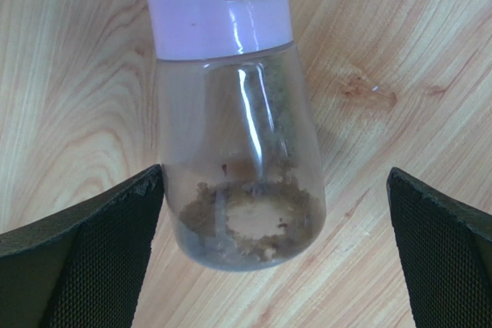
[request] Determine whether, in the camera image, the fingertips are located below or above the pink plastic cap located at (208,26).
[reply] Below.
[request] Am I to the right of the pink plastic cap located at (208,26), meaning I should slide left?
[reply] Yes.
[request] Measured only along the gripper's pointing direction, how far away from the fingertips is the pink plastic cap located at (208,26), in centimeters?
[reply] 1.1 centimeters.
